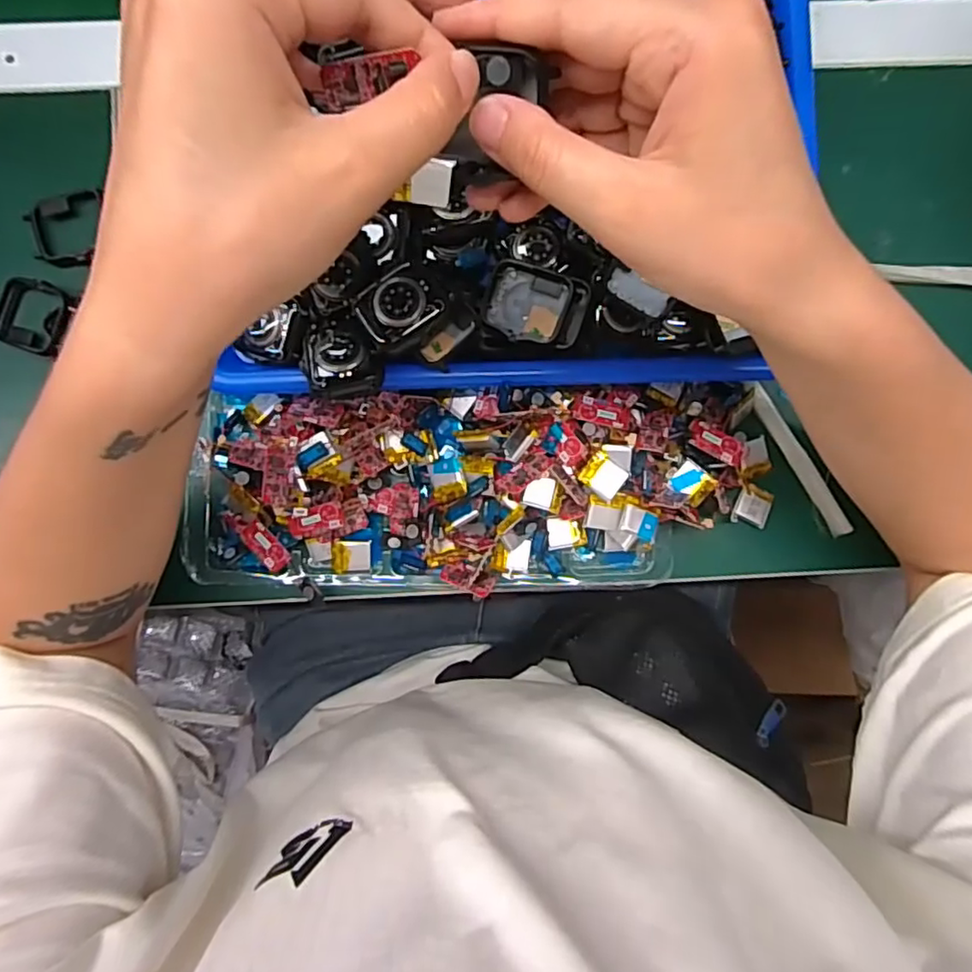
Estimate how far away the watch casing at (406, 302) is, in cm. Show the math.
Opposite edges: (367, 333), (440, 281)
True size ≈ 4.3 cm
Apparent size = √((440 - 367)² + (333 - 281)²) = 90 px
Focal length ≈ 620 px
Depth = focal length × true size / apparent size = 620 × 4.3 / 90 = 29.6 cm
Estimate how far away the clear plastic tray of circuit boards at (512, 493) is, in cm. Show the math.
Opposite edges: (184, 511), (769, 496)
True size ≈ 31.0 cm
Apparent size = √((769 - 184)² + (511 - 496)²) = 585 px
Depth = focal length × true size / apparent size = 620 × 31.0 / 585 = 32.9 cm
